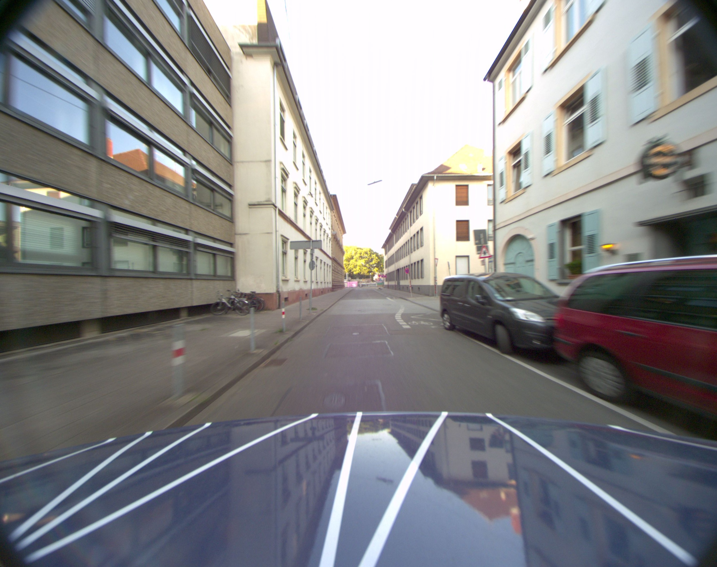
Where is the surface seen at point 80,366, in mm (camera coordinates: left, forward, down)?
(5494, 4954, 1575)

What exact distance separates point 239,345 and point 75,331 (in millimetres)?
3928

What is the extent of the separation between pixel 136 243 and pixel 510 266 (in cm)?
1425

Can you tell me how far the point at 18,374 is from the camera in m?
4.49

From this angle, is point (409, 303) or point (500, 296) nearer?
point (500, 296)

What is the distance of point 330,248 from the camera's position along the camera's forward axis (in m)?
40.7

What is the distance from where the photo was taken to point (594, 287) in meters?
3.37

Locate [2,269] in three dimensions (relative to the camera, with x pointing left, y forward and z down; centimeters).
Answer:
(675, 476, -32)

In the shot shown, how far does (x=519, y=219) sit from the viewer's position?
10.6 m

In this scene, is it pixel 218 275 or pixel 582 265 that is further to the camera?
pixel 218 275

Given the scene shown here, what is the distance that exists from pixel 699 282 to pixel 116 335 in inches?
453

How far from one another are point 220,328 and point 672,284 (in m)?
10.5

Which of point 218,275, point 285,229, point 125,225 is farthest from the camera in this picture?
point 285,229

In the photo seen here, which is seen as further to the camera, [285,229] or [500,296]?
[285,229]

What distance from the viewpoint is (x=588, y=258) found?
737cm

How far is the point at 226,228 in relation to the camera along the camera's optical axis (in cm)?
1277

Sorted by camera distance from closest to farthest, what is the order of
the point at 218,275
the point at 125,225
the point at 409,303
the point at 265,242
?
the point at 125,225, the point at 218,275, the point at 265,242, the point at 409,303

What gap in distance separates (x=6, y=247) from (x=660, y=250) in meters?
13.5

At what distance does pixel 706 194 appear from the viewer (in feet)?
18.4

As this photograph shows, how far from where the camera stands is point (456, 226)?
79.9 feet

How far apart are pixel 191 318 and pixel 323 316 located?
226 inches

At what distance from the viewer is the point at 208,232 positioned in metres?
11.2

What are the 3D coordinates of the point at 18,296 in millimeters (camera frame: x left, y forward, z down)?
(6735, 4964, 191)
